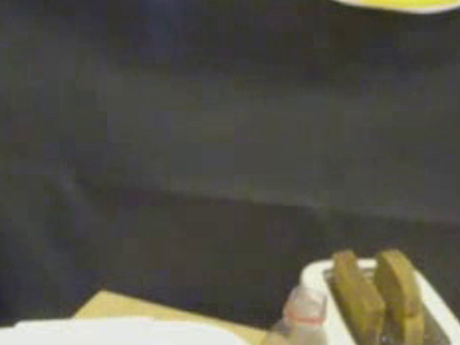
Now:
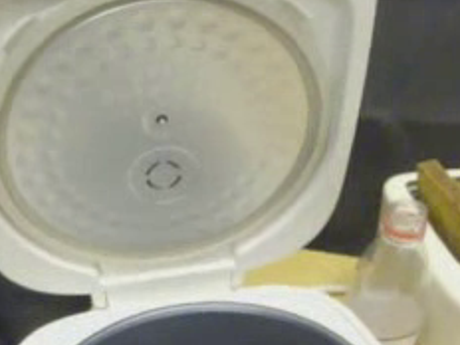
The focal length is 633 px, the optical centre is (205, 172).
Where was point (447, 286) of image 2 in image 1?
out of view
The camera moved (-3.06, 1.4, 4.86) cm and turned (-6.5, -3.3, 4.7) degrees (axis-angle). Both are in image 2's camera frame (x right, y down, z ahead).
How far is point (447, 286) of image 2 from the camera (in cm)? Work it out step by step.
Same point in image 1: out of view, so can't triangulate
Estimated depth ≈ 44.4 cm
